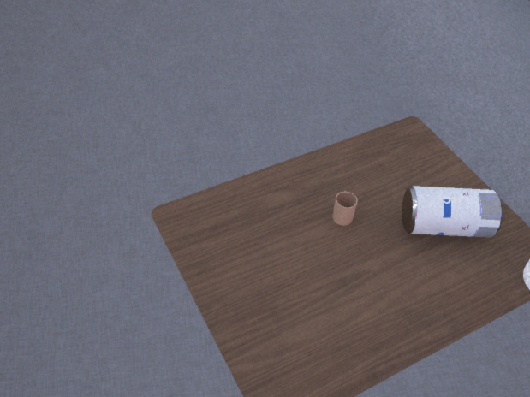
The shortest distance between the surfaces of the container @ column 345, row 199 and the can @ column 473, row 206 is 70 millimetres.
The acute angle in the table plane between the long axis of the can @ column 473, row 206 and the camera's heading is 89°.
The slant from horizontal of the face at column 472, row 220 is 58°.
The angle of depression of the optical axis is 49°.
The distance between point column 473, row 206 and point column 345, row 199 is 172 millimetres.
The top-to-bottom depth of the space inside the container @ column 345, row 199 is 35 millimetres.
